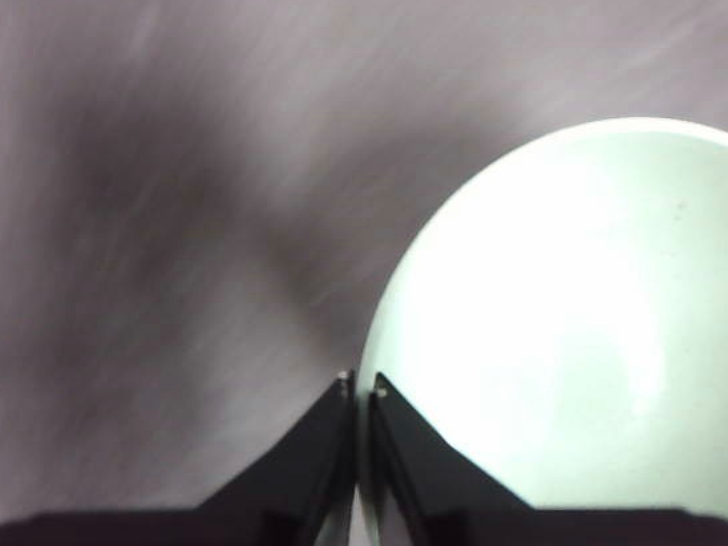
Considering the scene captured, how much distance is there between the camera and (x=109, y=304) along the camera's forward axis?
0.230 metres

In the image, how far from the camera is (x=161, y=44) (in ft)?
0.846

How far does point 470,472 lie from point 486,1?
282 millimetres

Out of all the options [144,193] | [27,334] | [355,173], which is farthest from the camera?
[355,173]

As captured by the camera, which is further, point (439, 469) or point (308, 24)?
point (308, 24)

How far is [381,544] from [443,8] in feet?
0.878

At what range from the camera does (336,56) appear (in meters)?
0.280

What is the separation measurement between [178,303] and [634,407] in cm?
16.5

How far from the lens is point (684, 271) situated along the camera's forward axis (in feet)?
0.541

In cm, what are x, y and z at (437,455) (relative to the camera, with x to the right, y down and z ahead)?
(1.1, 2.8, 9.4)

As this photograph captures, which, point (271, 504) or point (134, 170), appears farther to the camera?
point (134, 170)

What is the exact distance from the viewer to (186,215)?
24.6cm

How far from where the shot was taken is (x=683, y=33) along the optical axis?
34.6 centimetres

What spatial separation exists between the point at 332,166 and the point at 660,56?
20.5 cm

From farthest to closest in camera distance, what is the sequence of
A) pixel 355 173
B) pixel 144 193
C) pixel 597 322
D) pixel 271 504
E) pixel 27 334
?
1. pixel 355 173
2. pixel 144 193
3. pixel 27 334
4. pixel 597 322
5. pixel 271 504

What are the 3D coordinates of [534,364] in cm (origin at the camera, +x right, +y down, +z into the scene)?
(4.9, 2.6, 17.4)

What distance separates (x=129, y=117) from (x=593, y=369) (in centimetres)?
20.0

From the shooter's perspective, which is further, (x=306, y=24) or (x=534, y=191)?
(x=306, y=24)

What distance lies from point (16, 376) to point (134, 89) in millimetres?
122

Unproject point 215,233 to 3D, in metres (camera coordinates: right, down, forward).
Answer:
(-0.061, -0.016, 0.247)

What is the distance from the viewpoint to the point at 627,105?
32.4 centimetres

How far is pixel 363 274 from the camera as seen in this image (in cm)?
26.1

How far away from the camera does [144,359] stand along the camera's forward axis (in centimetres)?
23.0
